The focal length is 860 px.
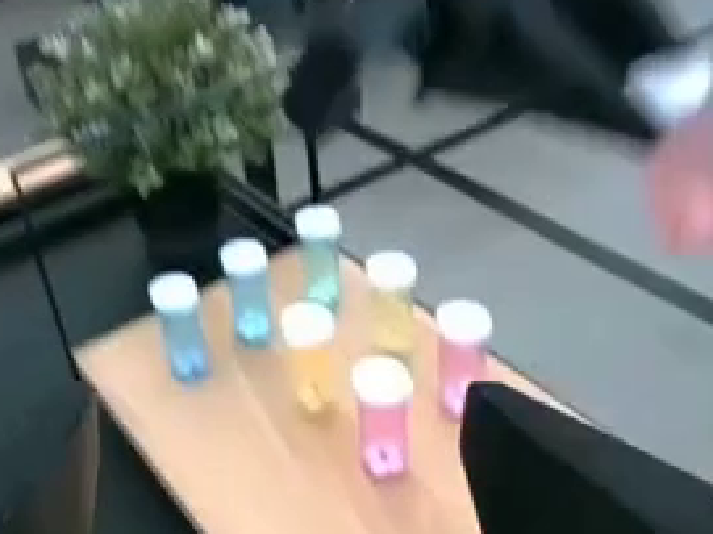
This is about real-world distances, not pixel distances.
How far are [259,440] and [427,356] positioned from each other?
0.11 meters

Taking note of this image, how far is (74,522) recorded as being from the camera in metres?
0.09

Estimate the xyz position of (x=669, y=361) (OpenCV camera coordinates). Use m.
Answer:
(0.599, 0.186, 1.807)

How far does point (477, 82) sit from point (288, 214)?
1.290 ft

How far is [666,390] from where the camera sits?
1747 mm

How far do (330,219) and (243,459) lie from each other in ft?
0.52

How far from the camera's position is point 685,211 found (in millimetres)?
316

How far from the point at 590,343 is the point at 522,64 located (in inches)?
64.51

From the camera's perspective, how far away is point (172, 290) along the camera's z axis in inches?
18.46

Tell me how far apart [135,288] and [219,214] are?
0.09 meters

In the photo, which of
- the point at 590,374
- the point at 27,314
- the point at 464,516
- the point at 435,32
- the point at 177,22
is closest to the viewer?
the point at 435,32

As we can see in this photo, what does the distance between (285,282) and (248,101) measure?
0.13 m

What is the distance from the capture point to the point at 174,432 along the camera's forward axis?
1.518 feet

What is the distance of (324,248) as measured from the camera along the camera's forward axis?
0.52 meters

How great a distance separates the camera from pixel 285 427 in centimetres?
46.4

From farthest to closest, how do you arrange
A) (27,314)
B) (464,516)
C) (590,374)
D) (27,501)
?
1. (590,374)
2. (27,314)
3. (464,516)
4. (27,501)

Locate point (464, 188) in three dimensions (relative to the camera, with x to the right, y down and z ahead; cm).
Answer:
(27.6, -21.3, 238.7)

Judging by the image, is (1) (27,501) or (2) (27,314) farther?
(2) (27,314)

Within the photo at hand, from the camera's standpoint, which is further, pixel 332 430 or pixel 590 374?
pixel 590 374

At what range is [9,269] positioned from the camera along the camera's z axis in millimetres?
676

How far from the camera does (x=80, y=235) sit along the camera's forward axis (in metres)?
0.71

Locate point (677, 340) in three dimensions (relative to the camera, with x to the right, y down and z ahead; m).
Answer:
(0.629, 0.148, 1.855)

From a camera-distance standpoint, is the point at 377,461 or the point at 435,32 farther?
the point at 377,461
